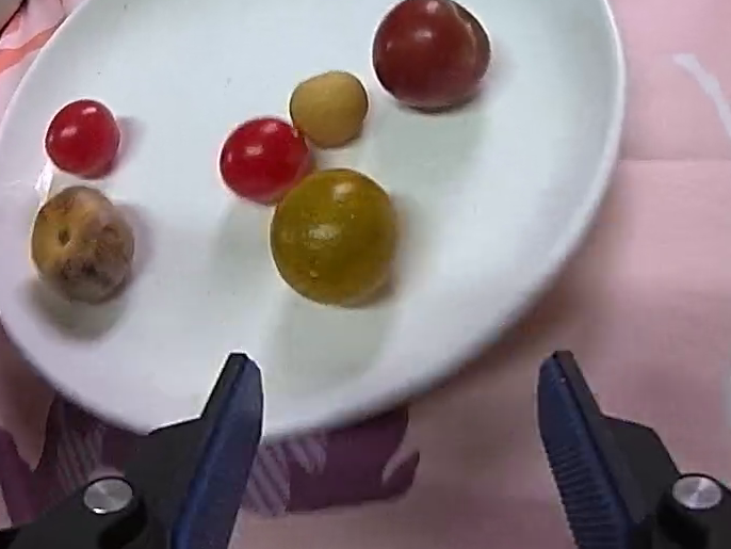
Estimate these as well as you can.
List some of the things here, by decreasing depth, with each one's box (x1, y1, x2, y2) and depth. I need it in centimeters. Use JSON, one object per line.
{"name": "red cherry tomato", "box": [45, 99, 120, 178], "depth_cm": 24.0}
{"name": "small yellow fruit", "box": [289, 70, 369, 148], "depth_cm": 22.4}
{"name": "dark red tomato", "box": [220, 117, 310, 205], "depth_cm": 21.7}

